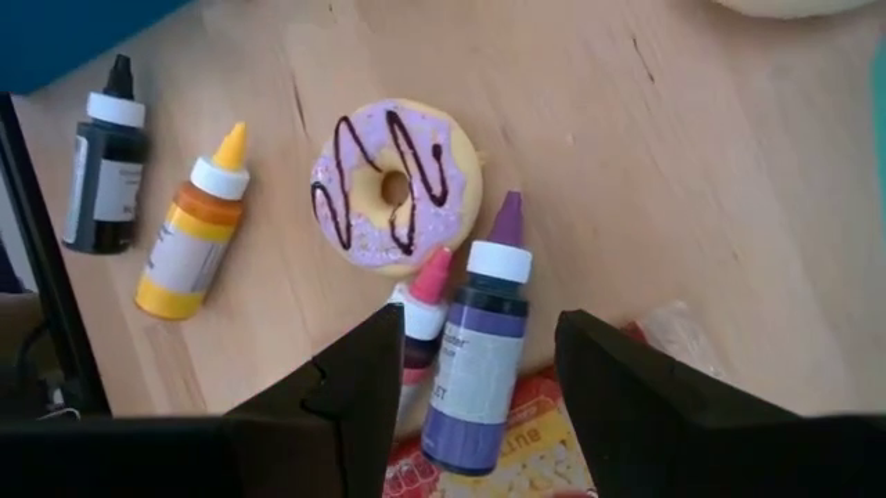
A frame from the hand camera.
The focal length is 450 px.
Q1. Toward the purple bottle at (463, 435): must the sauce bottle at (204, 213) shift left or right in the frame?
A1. right

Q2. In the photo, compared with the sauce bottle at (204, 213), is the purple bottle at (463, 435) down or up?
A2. down

